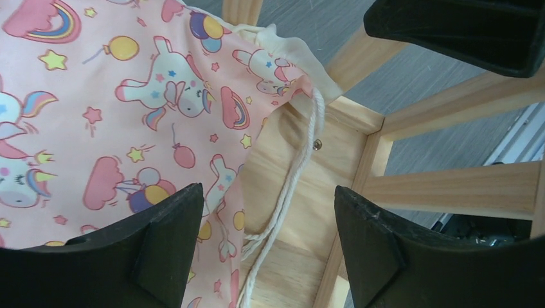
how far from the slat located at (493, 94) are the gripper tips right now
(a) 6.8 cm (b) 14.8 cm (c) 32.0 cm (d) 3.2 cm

(b)

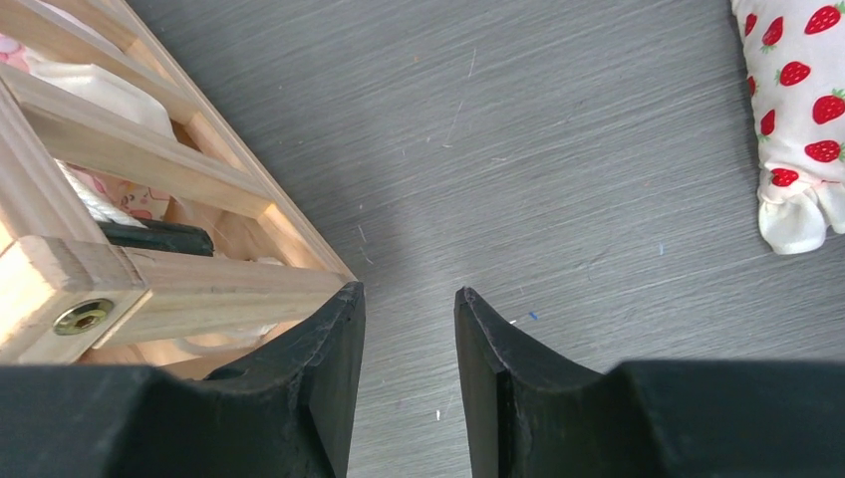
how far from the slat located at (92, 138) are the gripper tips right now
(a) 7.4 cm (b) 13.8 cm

(b)

